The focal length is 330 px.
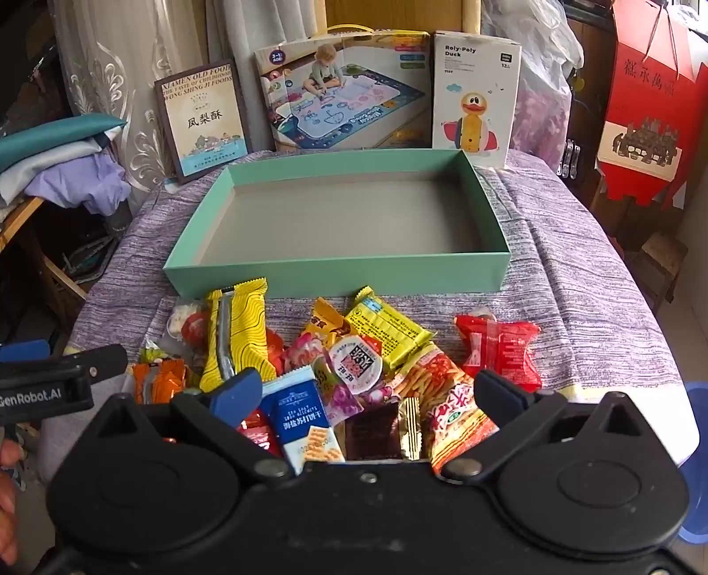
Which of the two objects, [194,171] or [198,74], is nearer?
[198,74]

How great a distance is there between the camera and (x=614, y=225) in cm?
93.5

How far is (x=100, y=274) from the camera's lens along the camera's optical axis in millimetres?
705

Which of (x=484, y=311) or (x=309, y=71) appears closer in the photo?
(x=484, y=311)

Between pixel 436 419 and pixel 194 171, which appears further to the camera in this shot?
pixel 194 171

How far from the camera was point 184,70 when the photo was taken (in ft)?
1.614

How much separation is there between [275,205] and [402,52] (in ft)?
1.140

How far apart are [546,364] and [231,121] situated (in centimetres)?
67.0

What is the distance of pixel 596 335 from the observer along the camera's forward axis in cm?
29.6

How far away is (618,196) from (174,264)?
1.120 m

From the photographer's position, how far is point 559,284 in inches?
13.36

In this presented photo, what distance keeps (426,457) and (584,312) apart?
246 millimetres

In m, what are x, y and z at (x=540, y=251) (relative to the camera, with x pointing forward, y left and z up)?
(0.379, -0.225, 0.052)

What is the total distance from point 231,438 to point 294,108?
0.621 metres

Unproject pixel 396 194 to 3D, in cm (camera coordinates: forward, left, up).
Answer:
(47.6, -4.5, 14.4)

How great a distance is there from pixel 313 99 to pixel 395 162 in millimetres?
219

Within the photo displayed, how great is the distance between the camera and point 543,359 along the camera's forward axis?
285 mm

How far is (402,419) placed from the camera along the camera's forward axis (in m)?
0.237

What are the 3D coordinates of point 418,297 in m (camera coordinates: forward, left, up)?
(0.351, -0.056, -0.007)

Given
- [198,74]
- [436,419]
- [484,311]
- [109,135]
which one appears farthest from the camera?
[198,74]

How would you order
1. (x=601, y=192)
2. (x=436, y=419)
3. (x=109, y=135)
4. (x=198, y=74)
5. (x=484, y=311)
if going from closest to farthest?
(x=436, y=419) → (x=484, y=311) → (x=109, y=135) → (x=198, y=74) → (x=601, y=192)

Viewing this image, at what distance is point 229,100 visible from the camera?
53.2 cm

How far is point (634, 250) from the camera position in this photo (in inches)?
37.09
